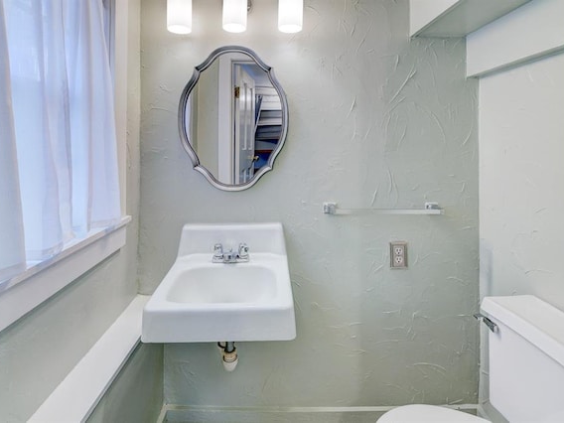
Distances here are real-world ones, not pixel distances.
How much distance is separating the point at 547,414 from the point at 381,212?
85cm

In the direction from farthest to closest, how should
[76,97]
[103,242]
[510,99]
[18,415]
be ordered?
1. [510,99]
2. [103,242]
3. [76,97]
4. [18,415]

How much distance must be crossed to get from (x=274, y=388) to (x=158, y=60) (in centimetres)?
150

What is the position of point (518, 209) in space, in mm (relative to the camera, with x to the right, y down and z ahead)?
(877, -9, 1411)

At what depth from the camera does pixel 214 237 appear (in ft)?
5.06

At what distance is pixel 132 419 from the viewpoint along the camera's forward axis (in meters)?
1.27

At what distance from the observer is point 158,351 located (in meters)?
1.58

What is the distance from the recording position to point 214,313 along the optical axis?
1.03 metres

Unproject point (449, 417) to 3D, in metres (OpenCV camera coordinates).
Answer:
(0.54, 0.67, 1.23)

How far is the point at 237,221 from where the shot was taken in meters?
1.59

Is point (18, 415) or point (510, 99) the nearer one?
point (18, 415)

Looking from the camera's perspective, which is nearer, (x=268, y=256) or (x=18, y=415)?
(x=18, y=415)

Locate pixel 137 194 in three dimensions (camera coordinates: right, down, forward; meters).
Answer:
(-0.61, -0.07, 1.56)

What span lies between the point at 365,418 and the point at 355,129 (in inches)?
49.7

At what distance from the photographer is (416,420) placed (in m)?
1.22

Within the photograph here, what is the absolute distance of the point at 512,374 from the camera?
1.15 metres

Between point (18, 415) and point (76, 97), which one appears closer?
point (18, 415)

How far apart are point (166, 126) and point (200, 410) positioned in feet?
4.08

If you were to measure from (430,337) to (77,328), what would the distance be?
1.40 m

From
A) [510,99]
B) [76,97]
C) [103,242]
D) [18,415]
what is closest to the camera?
[18,415]

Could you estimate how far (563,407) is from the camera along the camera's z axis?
959 mm

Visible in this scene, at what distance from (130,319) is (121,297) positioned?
0.09 meters

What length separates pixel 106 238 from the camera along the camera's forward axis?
1.23 m
